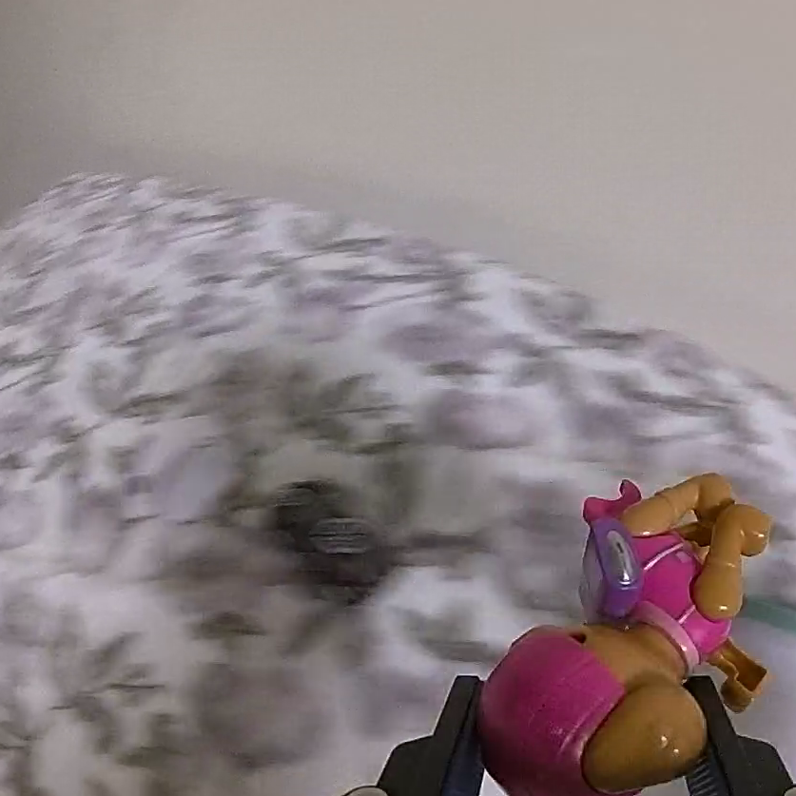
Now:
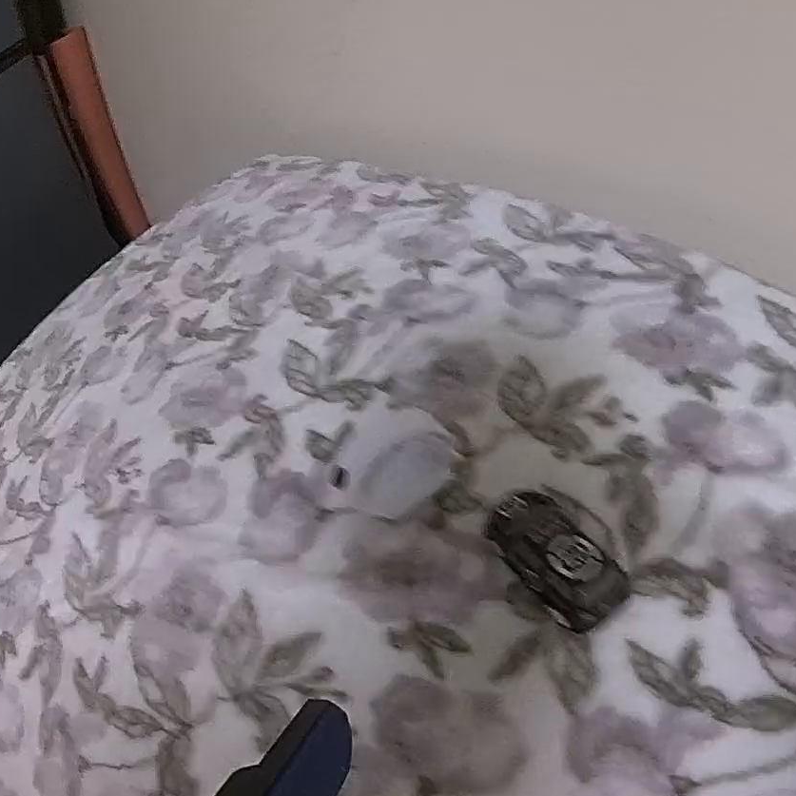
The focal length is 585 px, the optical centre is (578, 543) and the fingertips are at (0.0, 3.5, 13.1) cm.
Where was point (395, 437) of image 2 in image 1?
[186, 445]
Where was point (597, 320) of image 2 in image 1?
[368, 322]
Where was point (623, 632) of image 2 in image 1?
[394, 600]
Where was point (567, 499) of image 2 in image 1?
[339, 487]
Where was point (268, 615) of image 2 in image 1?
[89, 623]
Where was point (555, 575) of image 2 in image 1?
[327, 555]
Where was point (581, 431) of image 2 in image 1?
[352, 424]
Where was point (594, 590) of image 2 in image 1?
[361, 564]
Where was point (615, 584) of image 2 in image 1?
[380, 558]
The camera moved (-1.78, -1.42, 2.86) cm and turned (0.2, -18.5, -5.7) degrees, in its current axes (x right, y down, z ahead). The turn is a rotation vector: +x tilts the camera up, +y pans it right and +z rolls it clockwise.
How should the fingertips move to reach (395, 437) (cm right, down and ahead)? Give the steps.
Same point in image 1: (186, 445)
Lens distortion: too large to triangulate
Depth by eye ~ 29.3 cm
Right of the camera ~ -9.6 cm
Down from the camera ~ -5.6 cm
From the fingertips = (right, down, depth) - fingertips = (-9.6, -5.6, 29.3) - (0.0, 3.5, 13.1) = (-9.6, -9.1, 16.2) cm
Between the fingers? no
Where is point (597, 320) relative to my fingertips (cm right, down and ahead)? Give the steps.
Same point in image 1: (368, 322)
Lens distortion: too large to triangulate
Depth by eye ~ 33.5 cm
Right of the camera ~ 1.2 cm
Down from the camera ~ -13.5 cm
From the fingertips = (right, down, depth) - fingertips = (1.2, -13.5, 33.5) - (0.0, 3.5, 13.1) = (1.2, -17.0, 20.4) cm
Between the fingers? no
